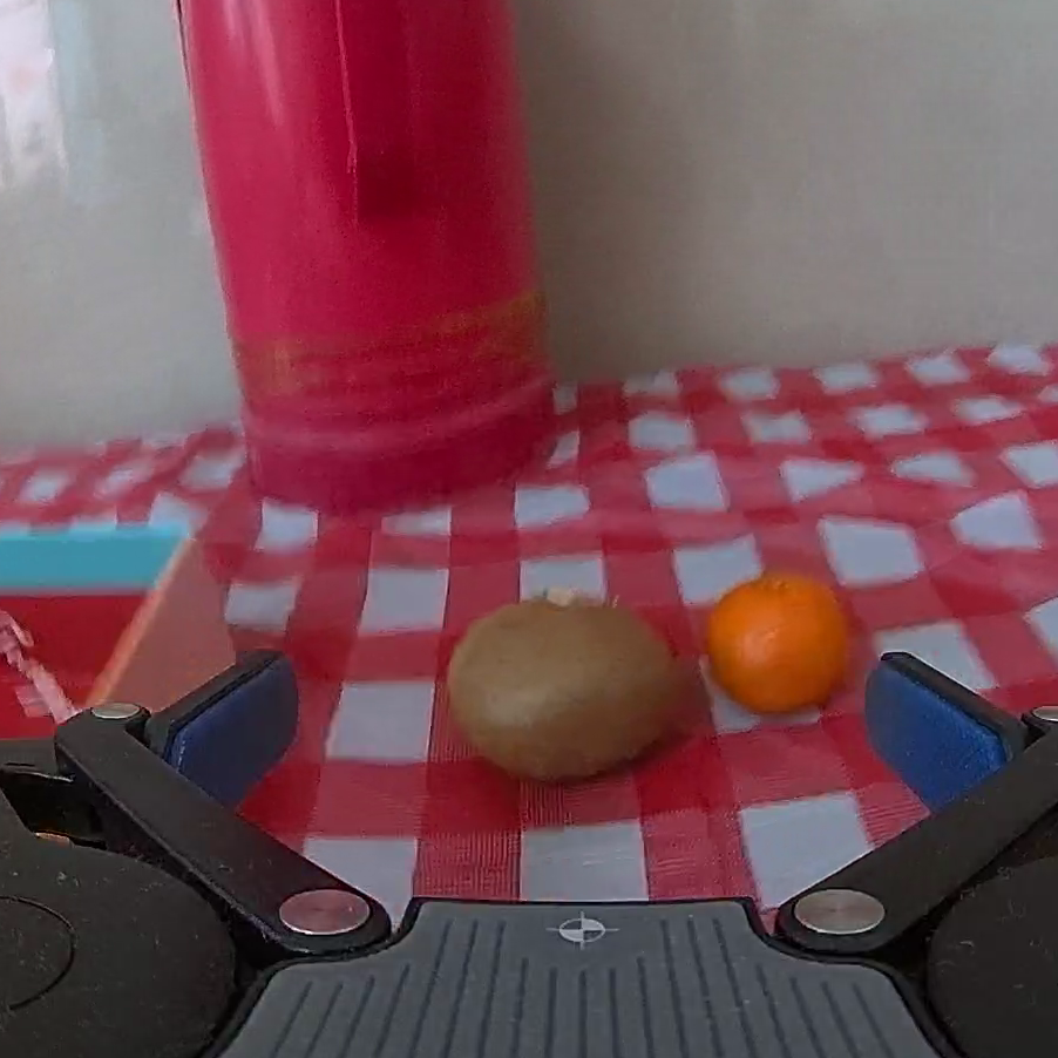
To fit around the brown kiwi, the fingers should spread 6.1 cm.
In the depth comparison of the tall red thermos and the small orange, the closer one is the small orange.
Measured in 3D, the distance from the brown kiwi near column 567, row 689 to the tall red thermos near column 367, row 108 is 19.6 cm.
